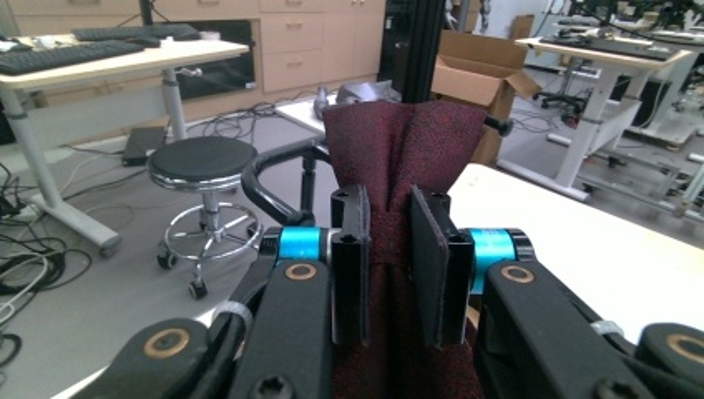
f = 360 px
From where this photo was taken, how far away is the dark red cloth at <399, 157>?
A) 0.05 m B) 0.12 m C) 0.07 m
B
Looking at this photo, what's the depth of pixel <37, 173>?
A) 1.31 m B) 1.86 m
A
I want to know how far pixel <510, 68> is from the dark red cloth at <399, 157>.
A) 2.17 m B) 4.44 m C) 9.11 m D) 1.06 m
A
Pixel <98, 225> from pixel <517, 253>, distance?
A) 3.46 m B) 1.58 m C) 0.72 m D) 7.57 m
B
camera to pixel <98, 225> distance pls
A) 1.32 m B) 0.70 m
A
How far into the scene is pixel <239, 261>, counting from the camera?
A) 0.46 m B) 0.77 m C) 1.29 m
C
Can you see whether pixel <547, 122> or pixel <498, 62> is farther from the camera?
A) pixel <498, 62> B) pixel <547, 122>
B
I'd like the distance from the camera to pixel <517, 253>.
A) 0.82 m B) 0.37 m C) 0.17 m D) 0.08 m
D
